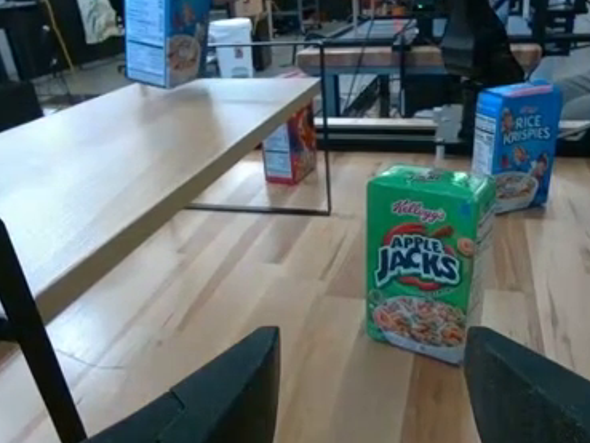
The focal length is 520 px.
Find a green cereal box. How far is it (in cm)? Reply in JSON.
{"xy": [430, 203], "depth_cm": 30.6}
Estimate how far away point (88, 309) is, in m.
0.439
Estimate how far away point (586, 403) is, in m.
0.071
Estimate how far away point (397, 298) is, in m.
0.347
